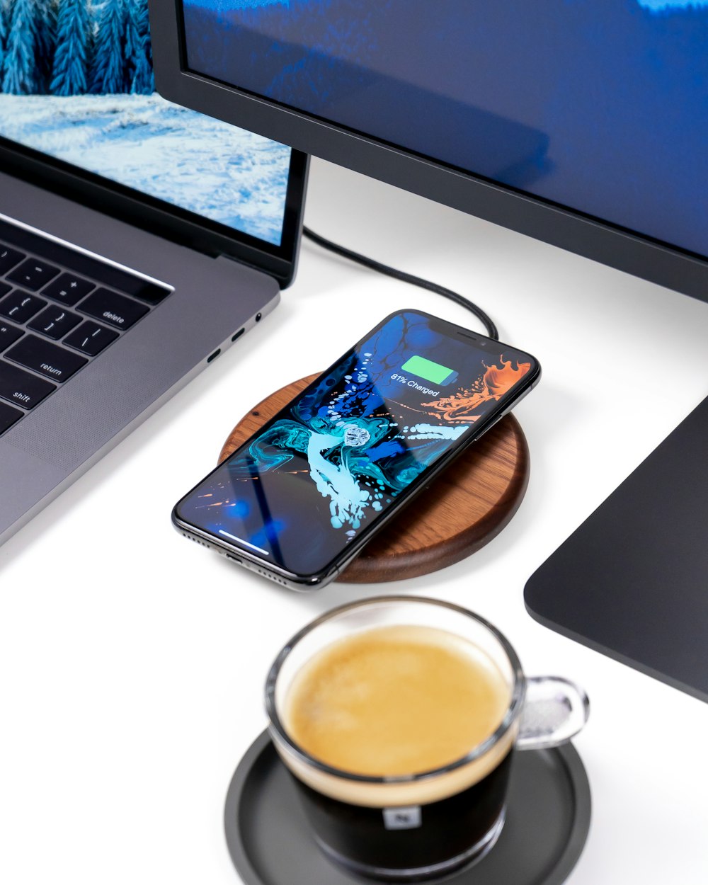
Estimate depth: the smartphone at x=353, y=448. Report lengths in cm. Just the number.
59.8
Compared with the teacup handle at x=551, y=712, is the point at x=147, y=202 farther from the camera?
yes
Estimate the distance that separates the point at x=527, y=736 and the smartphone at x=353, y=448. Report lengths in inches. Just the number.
6.2
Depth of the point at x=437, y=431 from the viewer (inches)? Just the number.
23.7
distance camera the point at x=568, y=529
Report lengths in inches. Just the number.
23.3
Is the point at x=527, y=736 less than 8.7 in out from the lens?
no
